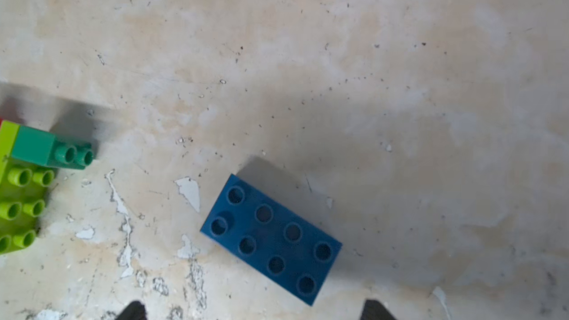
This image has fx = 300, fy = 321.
At full length, the blue brick at (251,224) measures close to 6.2 centimetres.
From the image, the width of the blue brick at (251,224) is estimated at 3.1 centimetres.
The camera depth at the blue brick at (251,224) is 14.8 centimetres.
